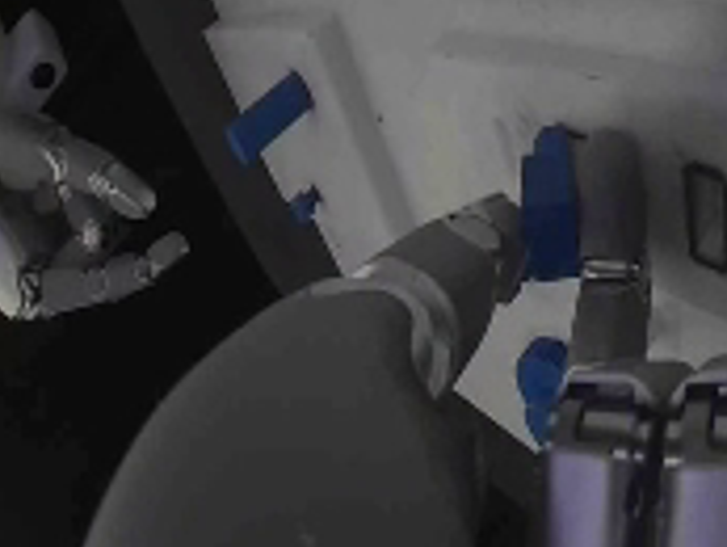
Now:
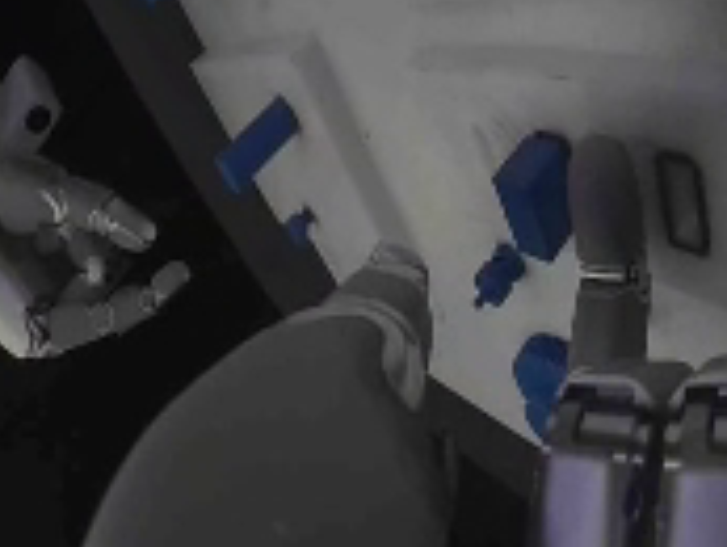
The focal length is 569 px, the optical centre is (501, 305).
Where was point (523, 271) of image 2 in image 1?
[534, 270]
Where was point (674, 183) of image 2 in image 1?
[702, 197]
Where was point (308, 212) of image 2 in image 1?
[315, 192]
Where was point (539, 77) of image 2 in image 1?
[570, 74]
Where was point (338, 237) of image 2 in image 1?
[343, 220]
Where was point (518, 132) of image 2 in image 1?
[539, 127]
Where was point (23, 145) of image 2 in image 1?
[26, 100]
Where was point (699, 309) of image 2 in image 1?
[716, 326]
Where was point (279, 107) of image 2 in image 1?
[293, 82]
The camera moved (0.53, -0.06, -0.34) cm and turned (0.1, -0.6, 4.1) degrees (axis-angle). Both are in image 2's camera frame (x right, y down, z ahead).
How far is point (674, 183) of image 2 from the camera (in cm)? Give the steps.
Match in image 1: (702, 197)
Lens distortion: too large to triangulate
Depth by eye ≈ 12.4 cm
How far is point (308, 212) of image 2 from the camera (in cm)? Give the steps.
Match in image 1: (315, 192)
Lens distortion: too large to triangulate
Depth by eye ≈ 30.3 cm
